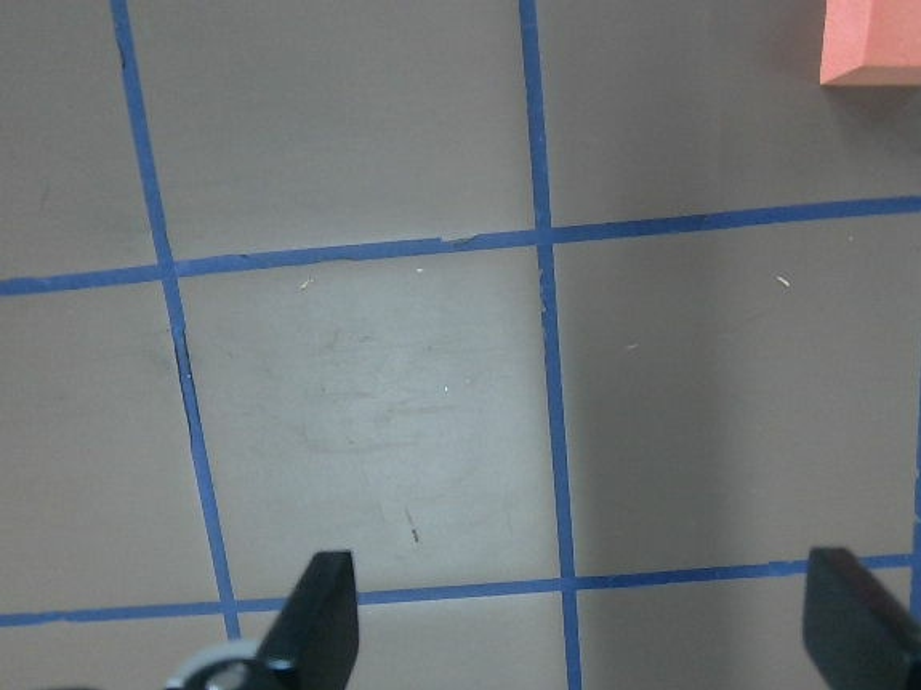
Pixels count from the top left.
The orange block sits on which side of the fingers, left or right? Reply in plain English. To reach the orange block, the hand has to go right.
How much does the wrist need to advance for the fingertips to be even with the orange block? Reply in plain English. The approach depth from the fingertips to the orange block is about 267 mm.
